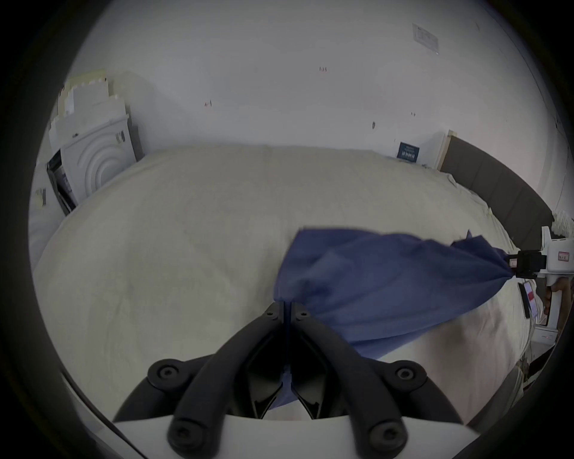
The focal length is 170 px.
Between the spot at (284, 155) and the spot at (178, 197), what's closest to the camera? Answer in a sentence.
Looking at the spot at (284, 155) and the spot at (178, 197), what sits nearer the lens is the spot at (178, 197).

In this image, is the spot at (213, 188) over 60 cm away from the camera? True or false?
false

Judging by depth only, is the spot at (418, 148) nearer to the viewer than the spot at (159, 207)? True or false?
false

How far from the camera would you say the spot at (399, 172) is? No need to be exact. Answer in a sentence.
The spot at (399, 172) lies at roughly 64 cm from the camera.

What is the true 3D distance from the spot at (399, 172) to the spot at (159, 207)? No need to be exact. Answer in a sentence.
The spot at (399, 172) and the spot at (159, 207) are 92 cm apart.

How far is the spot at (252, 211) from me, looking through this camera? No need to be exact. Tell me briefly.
The depth of the spot at (252, 211) is 35 cm.

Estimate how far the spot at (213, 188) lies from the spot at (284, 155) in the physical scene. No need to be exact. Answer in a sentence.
The distance separating the spot at (284, 155) and the spot at (213, 188) is roughly 37 cm.

